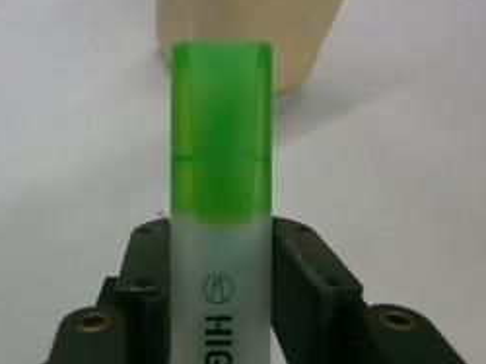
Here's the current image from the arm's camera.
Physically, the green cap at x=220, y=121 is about thirty-five millimetres in length.
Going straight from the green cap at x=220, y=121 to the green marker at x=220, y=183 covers twelve millimetres.
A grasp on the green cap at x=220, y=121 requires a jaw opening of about twenty millimetres.
